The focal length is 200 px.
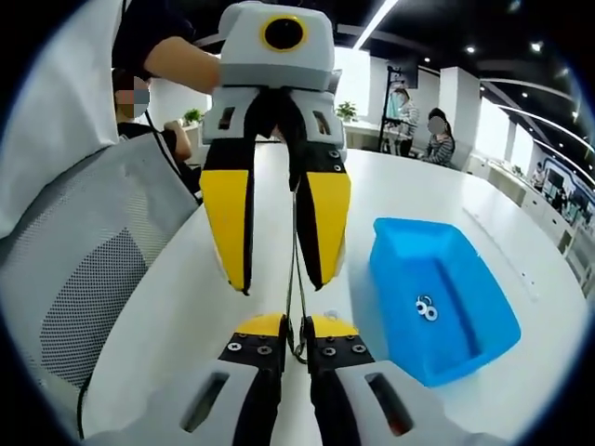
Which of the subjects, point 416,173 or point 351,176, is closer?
point 351,176

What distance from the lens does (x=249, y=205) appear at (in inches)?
2.87

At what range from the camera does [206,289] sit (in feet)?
0.567

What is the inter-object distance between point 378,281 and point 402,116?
2.027 meters

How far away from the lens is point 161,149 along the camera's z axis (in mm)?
242

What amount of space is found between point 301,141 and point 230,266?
0.069m

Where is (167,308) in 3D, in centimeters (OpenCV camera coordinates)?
(-12.6, 7.8, 14.8)

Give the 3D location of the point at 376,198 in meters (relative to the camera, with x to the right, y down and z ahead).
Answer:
(0.152, -0.055, 0.357)

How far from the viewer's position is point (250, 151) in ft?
0.268

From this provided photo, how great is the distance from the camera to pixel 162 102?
2952 mm

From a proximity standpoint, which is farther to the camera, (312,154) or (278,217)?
(278,217)

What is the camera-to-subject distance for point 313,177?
3.36 inches

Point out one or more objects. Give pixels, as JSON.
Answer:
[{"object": "container", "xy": [465, 278]}, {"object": "tweezers", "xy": [297, 269]}]

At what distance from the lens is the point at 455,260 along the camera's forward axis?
178 millimetres

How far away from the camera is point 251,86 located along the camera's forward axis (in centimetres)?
10.7

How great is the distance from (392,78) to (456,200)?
1.805 m

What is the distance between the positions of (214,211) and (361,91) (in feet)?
15.332
